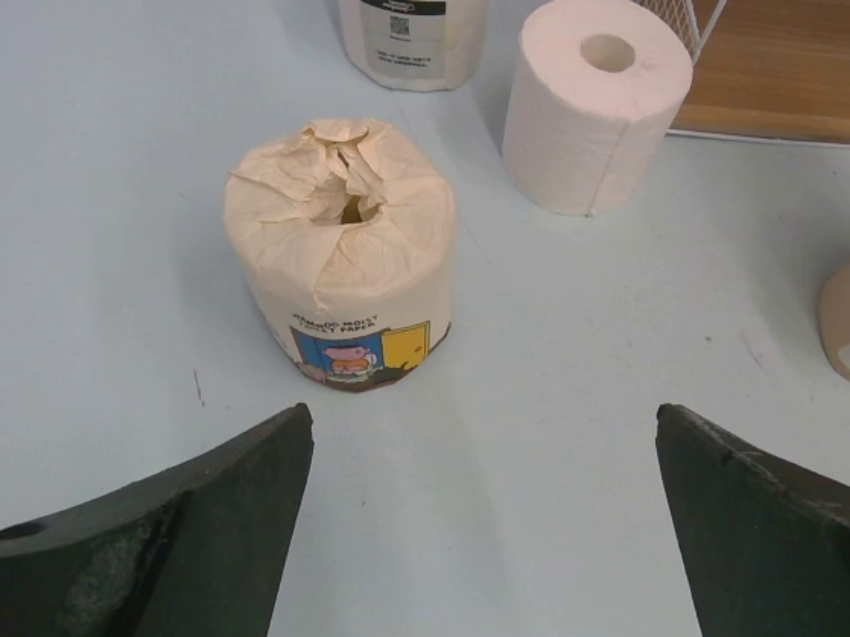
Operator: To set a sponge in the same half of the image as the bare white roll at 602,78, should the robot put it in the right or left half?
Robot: right
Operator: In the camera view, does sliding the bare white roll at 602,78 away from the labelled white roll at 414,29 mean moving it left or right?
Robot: right
